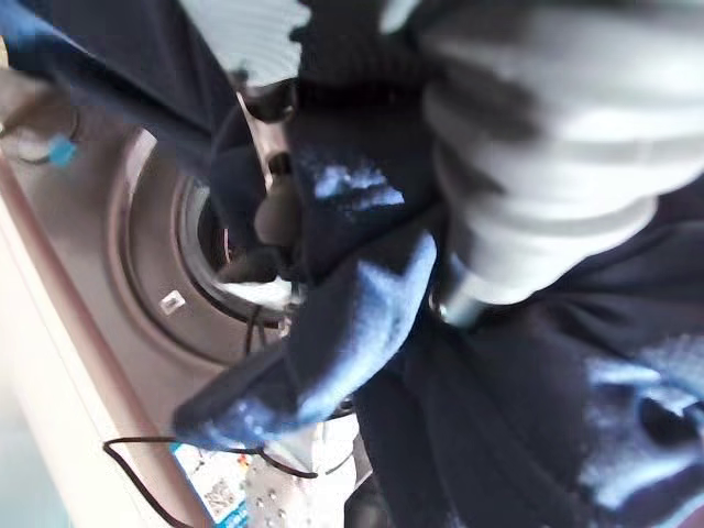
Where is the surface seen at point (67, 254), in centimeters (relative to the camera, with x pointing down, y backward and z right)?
(-3.0, -35.0, -29.6)

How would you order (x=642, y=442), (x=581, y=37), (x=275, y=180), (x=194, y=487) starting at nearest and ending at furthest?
(x=581, y=37) → (x=642, y=442) → (x=275, y=180) → (x=194, y=487)

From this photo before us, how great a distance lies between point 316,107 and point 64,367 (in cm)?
37.5

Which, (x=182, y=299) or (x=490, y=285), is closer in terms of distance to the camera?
(x=490, y=285)

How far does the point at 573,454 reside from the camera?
0.063 metres

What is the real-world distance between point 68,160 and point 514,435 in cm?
47.8

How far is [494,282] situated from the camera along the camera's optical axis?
0.224 feet

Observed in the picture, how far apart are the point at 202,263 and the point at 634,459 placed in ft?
1.256

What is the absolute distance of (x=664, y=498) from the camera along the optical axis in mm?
62

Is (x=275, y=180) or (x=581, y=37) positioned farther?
(x=275, y=180)

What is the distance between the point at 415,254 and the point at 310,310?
25 mm

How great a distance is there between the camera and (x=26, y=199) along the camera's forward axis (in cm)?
35.4

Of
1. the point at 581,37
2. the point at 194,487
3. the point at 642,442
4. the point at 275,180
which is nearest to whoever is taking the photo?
the point at 581,37

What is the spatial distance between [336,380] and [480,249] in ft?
0.123

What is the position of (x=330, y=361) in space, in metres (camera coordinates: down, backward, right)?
(0.015, -0.068, -0.006)

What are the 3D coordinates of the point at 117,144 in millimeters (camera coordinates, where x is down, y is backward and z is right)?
(-151, -374, -263)

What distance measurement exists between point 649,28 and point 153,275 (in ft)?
1.342

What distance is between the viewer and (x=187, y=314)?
35.7 centimetres

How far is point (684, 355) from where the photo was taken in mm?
62

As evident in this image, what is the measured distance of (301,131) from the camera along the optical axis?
71 mm

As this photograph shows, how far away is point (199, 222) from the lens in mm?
379

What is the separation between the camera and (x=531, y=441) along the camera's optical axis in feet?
0.228

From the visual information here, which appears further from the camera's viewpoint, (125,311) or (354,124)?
(125,311)
